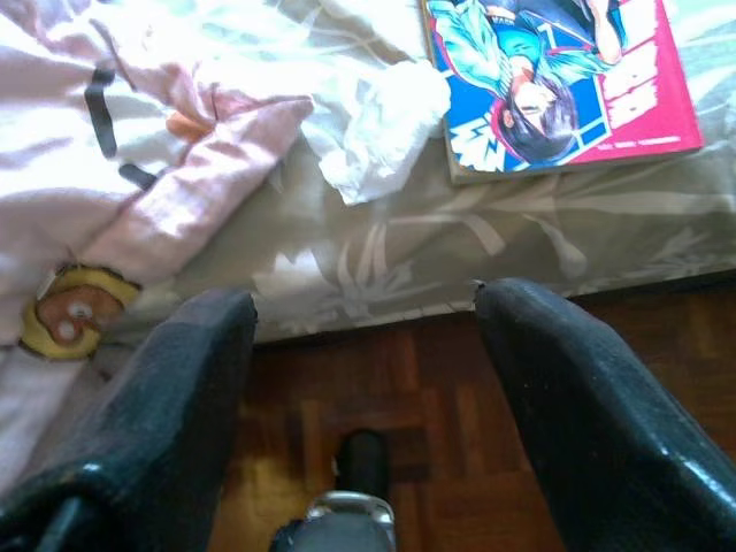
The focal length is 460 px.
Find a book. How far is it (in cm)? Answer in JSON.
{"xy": [566, 85], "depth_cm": 25.9}
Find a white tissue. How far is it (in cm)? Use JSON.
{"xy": [405, 102], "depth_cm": 26.6}
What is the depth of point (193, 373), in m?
0.06
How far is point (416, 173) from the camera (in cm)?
27.3
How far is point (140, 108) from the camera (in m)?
0.26
